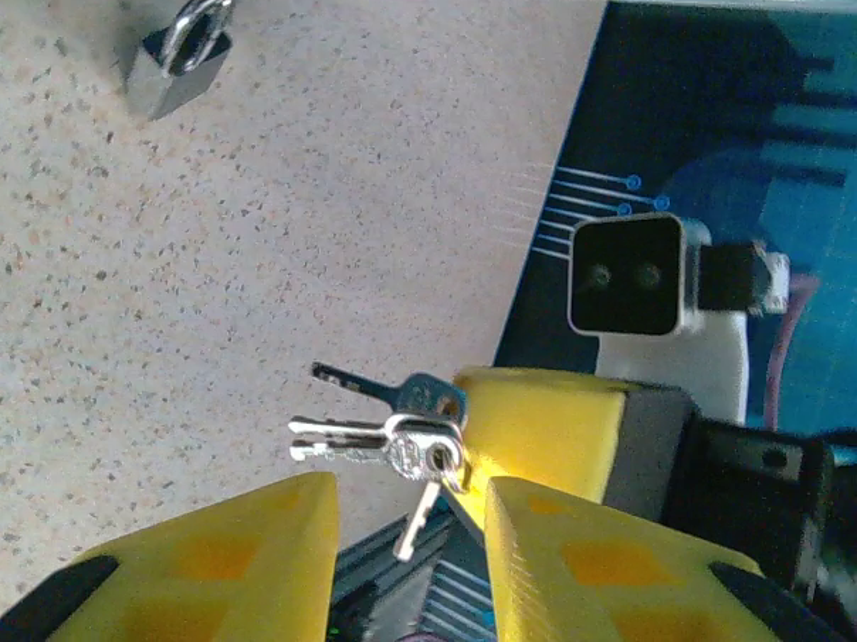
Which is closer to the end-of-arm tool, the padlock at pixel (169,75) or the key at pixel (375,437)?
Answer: The key.
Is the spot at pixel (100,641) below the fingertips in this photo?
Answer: Yes.
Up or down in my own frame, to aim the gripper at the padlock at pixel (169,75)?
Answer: Up.
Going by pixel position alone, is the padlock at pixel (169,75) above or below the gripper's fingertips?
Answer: Above.
